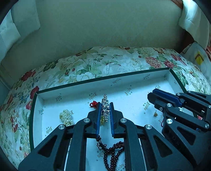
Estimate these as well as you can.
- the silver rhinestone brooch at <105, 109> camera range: 4.7 inches.
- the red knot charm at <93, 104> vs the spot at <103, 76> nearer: The red knot charm at <93, 104>.
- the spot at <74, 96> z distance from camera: 6.1 inches.
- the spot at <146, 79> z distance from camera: 6.6 inches.
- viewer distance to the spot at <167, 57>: 11.2 inches.
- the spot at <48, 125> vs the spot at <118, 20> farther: The spot at <118, 20>.
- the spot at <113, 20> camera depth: 10.1 inches.
